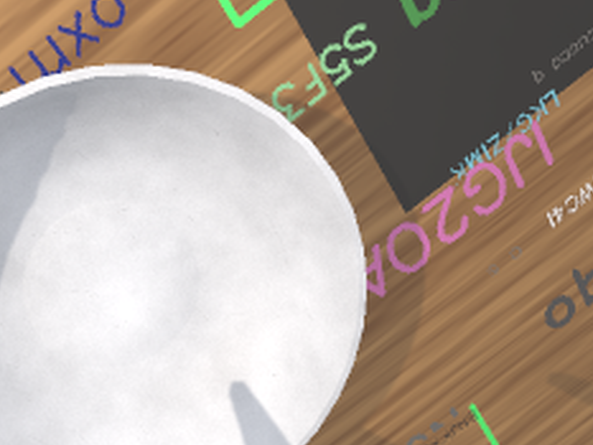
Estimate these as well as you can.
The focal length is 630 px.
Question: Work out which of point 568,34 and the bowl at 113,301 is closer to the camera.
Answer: The bowl at 113,301 is closest.

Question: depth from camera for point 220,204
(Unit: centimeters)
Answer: Estimated at 25.0 cm.

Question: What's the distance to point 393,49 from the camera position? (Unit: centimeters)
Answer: Roughly 27.6 cm.

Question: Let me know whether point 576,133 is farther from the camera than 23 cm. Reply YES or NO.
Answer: YES

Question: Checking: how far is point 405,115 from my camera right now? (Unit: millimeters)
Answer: About 286 mm.

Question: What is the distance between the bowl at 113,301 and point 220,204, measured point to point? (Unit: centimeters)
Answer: About 5.9 cm.

